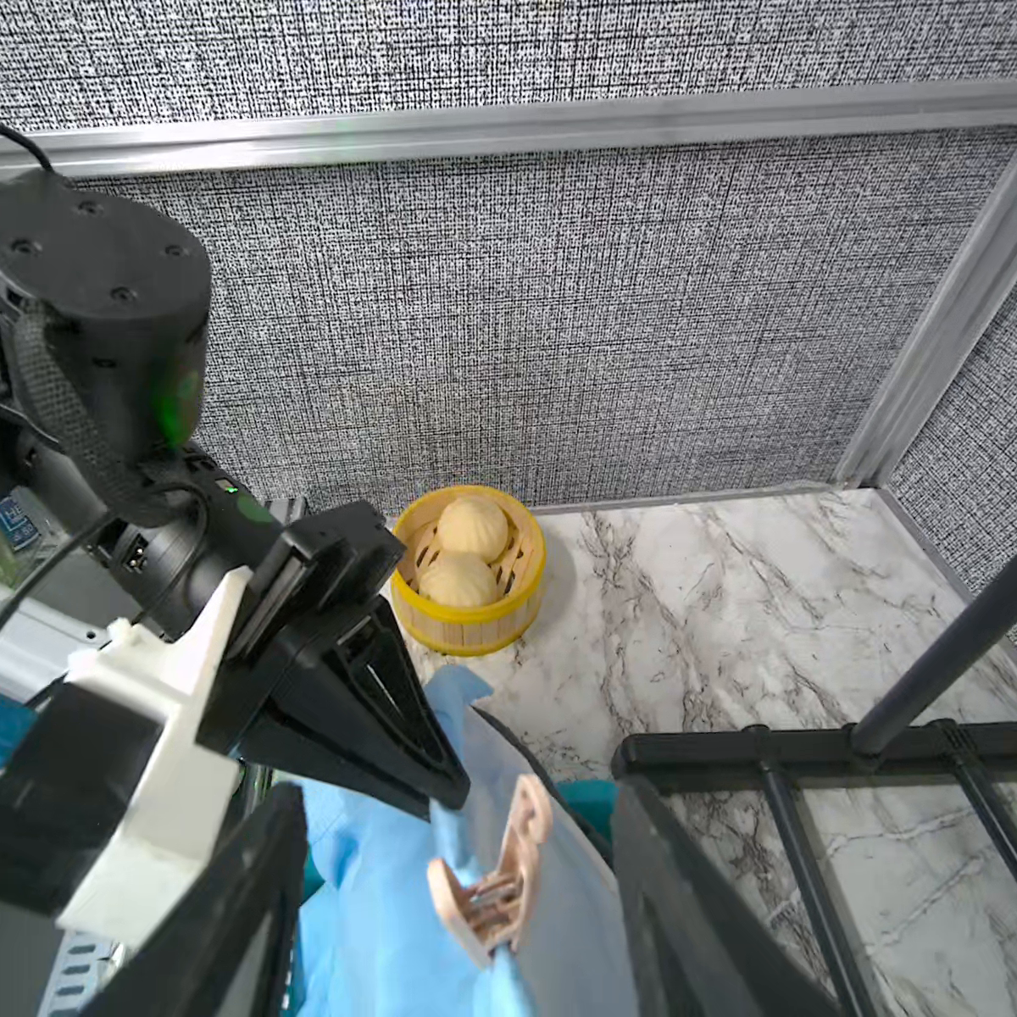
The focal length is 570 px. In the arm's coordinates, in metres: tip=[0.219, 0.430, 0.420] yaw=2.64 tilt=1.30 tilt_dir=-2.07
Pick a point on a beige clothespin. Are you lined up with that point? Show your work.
Beige clothespin: pixel (497, 880)
Where the gripper would land, going straight down: (466, 947)
Error right in the picture ~ 0.009 m
Error up in the picture ~ 0.015 m
Picture right, in the arm's axes = (cos(yaw), sin(yaw)) = (cos(2.64), sin(2.64)) = (-0.877, 0.481)
Picture up, in the arm's axes = (-sin(yaw), cos(yaw)) = (-0.481, -0.877)
Move = error right * picture right + error up * picture up = 0.009 * (-0.877, 0.481) + 0.015 * (-0.481, -0.877) = (-0.015, -0.009) m
Target = tip + move = (0.219, 0.430) + (-0.015, -0.009) = (0.204, 0.421) m
Distance to move = sqrt((-0.015)**2 + (-0.009)**2) = 0.017 m
Lined up (within 0.02 m)? 0.017 < 0.02, so yes
